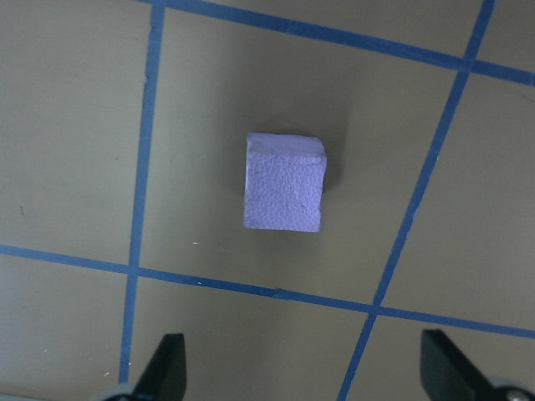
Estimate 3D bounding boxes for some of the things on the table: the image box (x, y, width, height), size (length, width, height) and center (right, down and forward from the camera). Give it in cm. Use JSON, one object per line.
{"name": "purple foam block", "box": [244, 133, 83, 99], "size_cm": [6.0, 5.5, 6.5], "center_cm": [1.1, -1.8, 30.2]}

